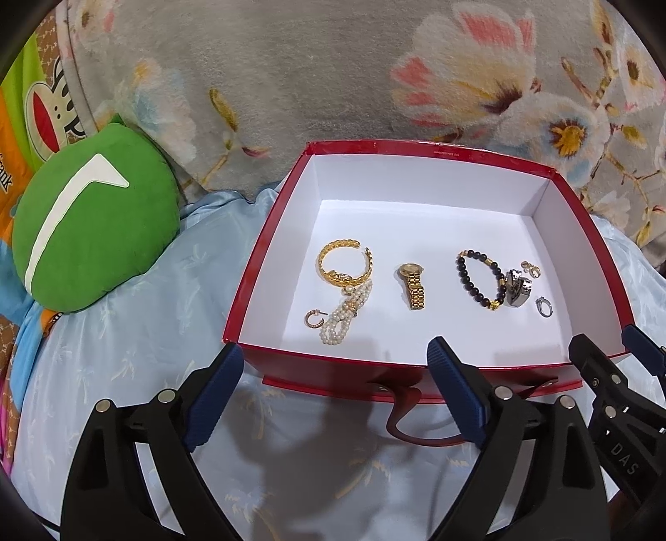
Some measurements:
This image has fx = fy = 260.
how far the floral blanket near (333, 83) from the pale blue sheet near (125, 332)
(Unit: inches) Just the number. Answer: 16
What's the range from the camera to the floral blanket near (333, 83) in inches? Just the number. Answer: 10
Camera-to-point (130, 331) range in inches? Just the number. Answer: 9
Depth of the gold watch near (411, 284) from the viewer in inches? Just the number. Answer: 9
